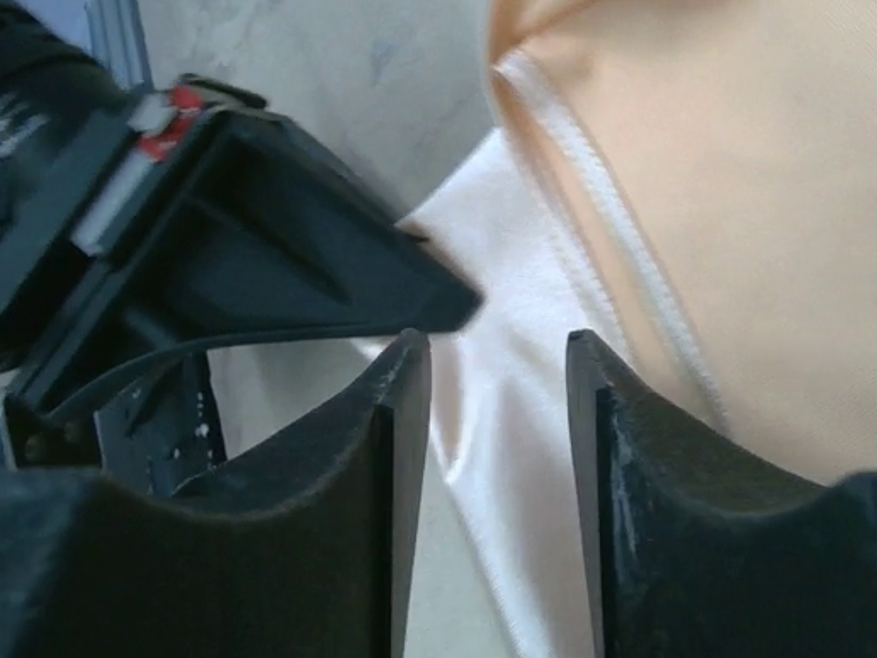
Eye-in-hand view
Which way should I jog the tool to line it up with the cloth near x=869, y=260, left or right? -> right
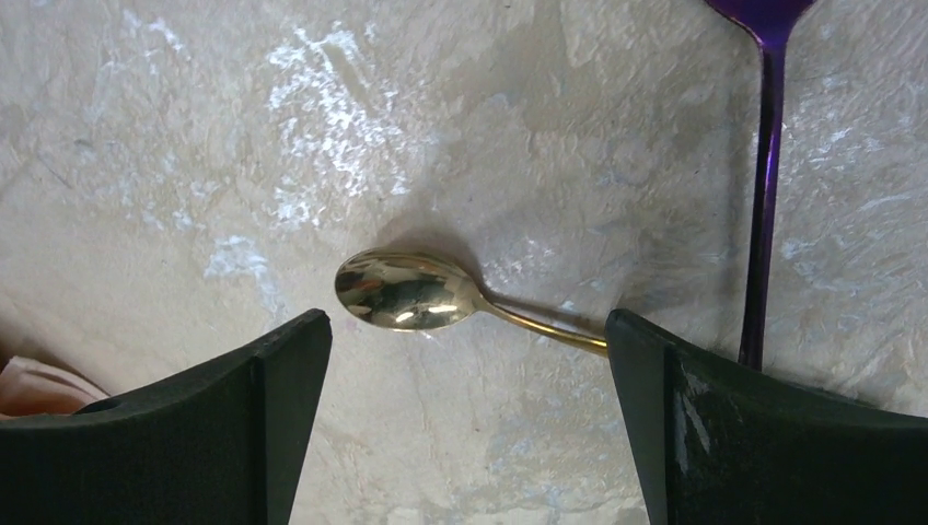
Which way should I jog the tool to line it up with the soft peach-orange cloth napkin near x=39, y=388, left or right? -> left
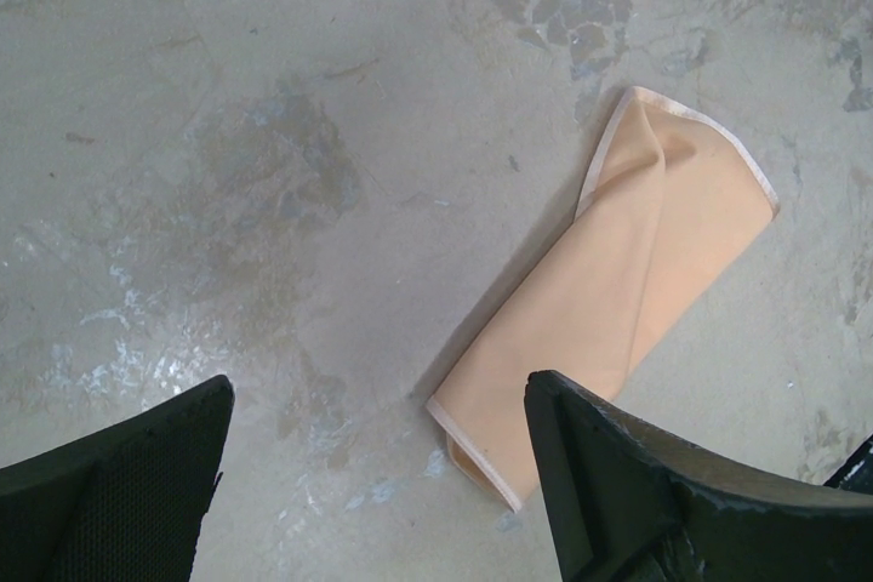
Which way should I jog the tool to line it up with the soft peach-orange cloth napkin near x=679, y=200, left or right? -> right
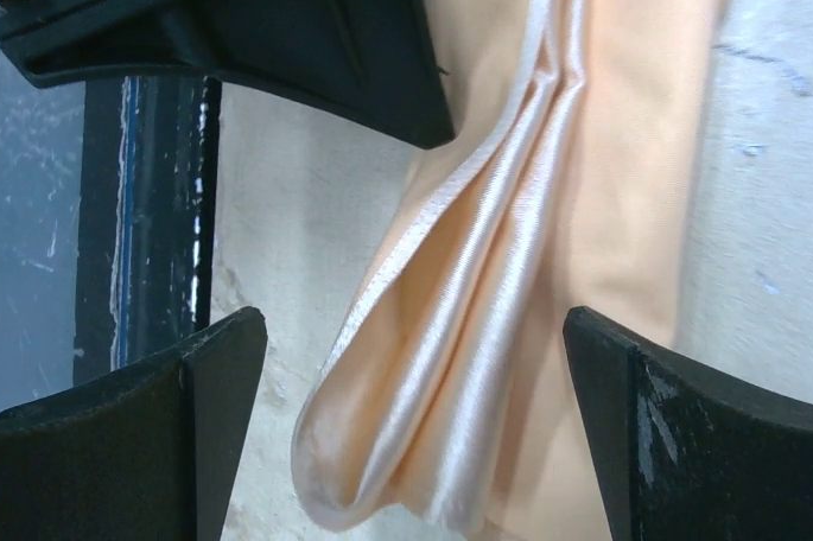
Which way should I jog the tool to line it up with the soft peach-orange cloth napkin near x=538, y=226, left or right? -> right
